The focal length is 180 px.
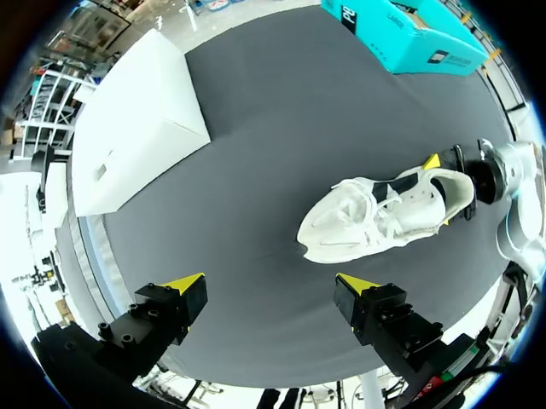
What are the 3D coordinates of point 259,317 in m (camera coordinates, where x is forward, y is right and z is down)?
(0.319, -0.024, 0.221)

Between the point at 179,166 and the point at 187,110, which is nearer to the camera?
the point at 187,110

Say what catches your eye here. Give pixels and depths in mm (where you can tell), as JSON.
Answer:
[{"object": "white box", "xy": [137, 119], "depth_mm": 169}, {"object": "shoe", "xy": [384, 214], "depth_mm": 187}, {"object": "teal shoebox", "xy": [418, 38]}]

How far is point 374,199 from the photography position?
0.645 ft

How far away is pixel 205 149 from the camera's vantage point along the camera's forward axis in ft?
1.010

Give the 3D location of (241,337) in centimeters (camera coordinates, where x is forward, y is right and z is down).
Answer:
(33.4, -7.0, 29.8)

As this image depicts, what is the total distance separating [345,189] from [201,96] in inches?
12.88

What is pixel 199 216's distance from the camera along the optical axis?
32.1 centimetres

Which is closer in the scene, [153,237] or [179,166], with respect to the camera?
[179,166]

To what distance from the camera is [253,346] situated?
331 millimetres

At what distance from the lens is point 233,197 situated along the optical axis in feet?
1.003

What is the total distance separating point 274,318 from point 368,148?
361mm

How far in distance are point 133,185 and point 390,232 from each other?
454 millimetres

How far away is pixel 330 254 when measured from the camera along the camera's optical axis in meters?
0.227

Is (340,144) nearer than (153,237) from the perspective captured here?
Yes

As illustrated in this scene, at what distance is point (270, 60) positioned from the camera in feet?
0.886

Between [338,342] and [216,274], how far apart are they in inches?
12.03

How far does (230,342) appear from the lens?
0.342 meters
